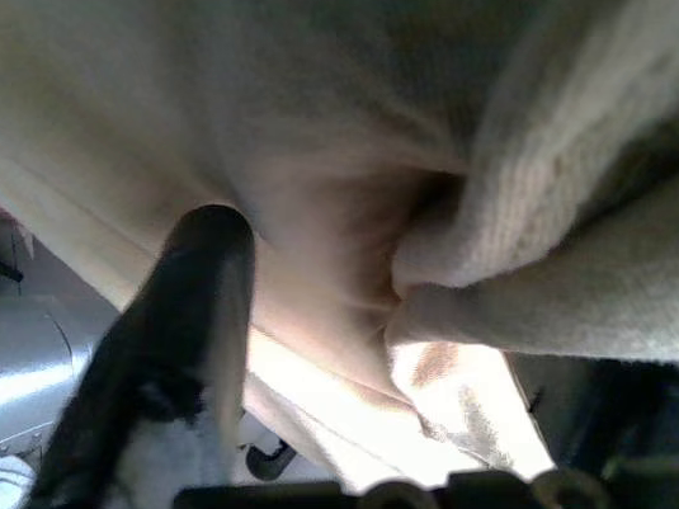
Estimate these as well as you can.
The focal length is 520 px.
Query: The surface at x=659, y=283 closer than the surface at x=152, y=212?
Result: Yes
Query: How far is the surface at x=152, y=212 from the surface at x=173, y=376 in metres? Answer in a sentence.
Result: The 3D distance between the surface at x=152, y=212 and the surface at x=173, y=376 comes to 0.041 m.
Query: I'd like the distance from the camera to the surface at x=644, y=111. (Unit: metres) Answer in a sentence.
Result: From the lens, the surface at x=644, y=111 is about 0.073 m away.
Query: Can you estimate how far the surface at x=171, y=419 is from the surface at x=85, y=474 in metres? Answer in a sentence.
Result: The segment joining the surface at x=85, y=474 and the surface at x=171, y=419 has a length of 0.015 m.
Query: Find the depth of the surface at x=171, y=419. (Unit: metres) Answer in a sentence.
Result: The distance between the camera and the surface at x=171, y=419 comes out to 0.083 m.
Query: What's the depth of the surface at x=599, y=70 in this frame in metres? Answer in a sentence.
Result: The depth of the surface at x=599, y=70 is 0.069 m.
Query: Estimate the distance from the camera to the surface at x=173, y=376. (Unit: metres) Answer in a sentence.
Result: The camera sees the surface at x=173, y=376 at a depth of 0.084 m.
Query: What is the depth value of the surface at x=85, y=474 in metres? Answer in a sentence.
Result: The surface at x=85, y=474 has a depth from the camera of 0.071 m.
